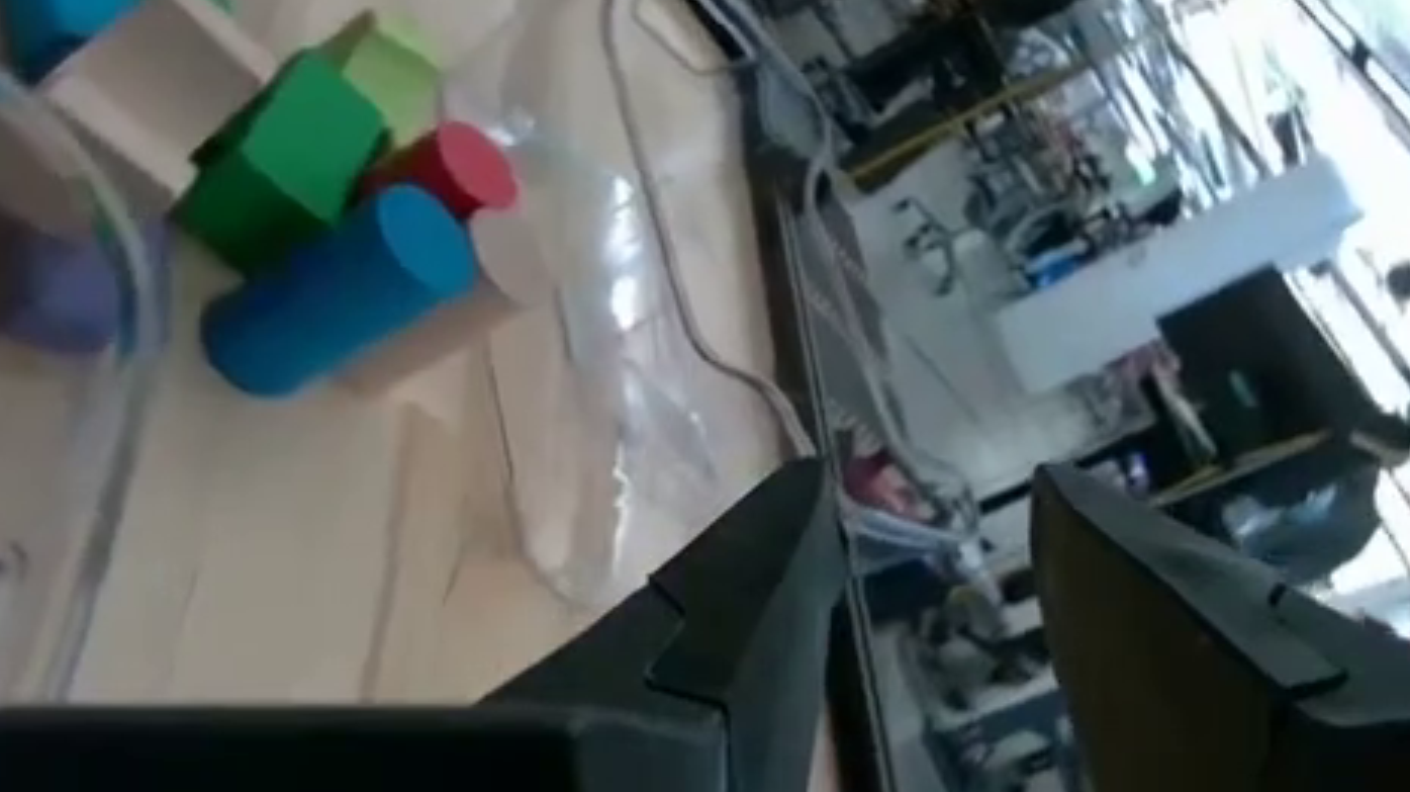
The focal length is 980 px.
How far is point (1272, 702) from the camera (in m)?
0.061
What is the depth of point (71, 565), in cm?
19.1
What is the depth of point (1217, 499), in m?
2.902
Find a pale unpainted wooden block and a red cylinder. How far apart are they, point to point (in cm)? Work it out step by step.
Pale unpainted wooden block: at (159, 80), depth: about 22.3 cm
Red cylinder: at (450, 162), depth: about 26.6 cm
Gap in the image plane: about 5.2 cm
Depth gap = 26.6 - 22.3 = 4.3 cm
Straight-line distance = sqrt(gap in the image plane^2 + depth gap^2) = sqrt(5.2^2 + 4.3^2) = 6.7 cm
